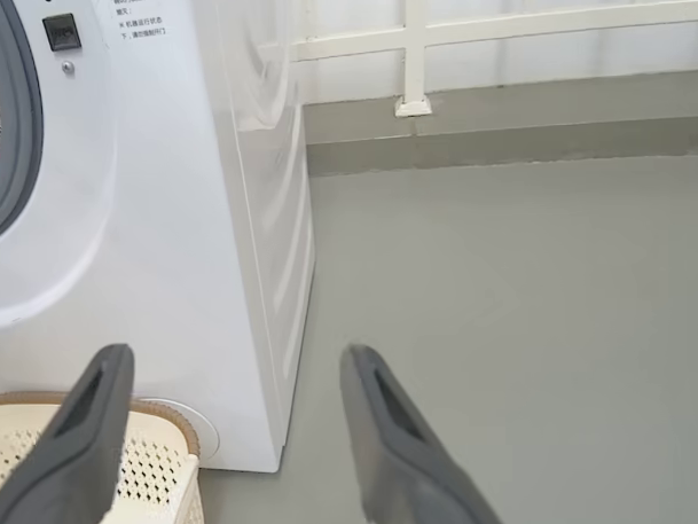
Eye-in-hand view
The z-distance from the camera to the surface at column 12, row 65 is 37 centimetres.
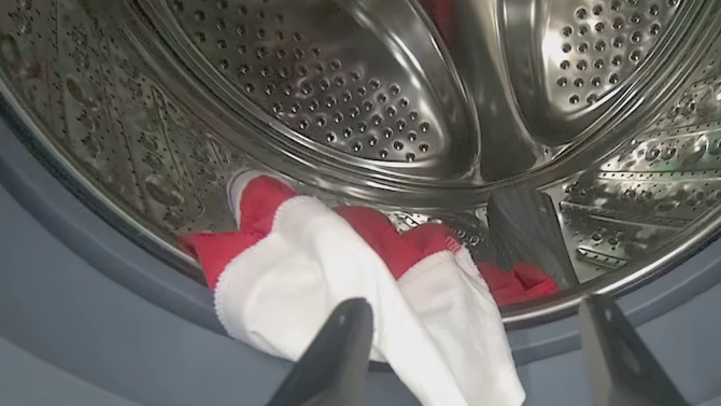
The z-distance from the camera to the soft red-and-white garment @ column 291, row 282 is 21 centimetres.
